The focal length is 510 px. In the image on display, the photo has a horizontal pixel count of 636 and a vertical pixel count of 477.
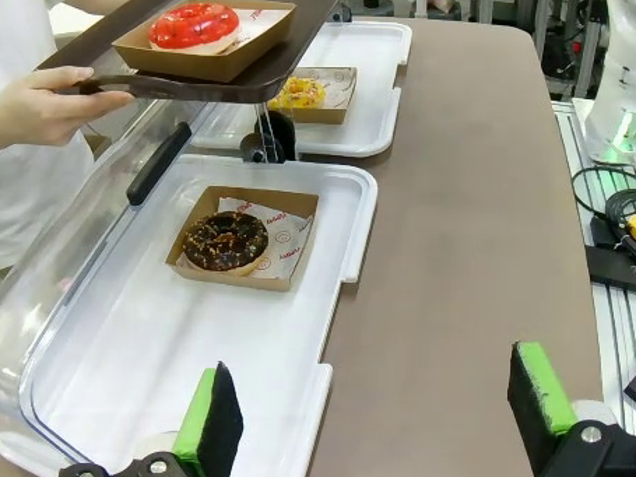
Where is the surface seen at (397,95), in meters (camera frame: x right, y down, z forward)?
(0.121, -0.216, 0.742)

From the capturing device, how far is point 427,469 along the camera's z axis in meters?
0.385

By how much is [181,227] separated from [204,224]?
4.7cm

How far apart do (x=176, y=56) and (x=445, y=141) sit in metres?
0.403

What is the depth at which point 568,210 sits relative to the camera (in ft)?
1.913

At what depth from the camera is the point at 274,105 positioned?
28.81 inches

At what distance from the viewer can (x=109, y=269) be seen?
21.81 inches

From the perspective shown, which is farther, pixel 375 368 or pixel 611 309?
pixel 611 309

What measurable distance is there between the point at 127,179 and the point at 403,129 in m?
0.459

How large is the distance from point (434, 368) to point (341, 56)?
630mm

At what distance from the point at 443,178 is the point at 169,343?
1.288 ft

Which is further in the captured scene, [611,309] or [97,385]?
[611,309]

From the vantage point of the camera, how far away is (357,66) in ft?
2.799

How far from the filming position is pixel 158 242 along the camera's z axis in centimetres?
58.3

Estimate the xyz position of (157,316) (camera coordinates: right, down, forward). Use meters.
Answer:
(-0.168, 0.083, 0.509)

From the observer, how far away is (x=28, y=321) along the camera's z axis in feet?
0.971

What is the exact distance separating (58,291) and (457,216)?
447 millimetres

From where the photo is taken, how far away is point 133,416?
428mm

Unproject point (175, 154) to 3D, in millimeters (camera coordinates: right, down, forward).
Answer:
(-111, -65, 380)

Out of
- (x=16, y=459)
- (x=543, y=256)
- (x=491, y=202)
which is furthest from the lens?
(x=491, y=202)

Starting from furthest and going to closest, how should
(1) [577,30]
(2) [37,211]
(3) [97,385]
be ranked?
(1) [577,30] > (2) [37,211] > (3) [97,385]

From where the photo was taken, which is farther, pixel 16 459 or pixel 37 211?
pixel 37 211

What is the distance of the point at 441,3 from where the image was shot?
8.424 feet
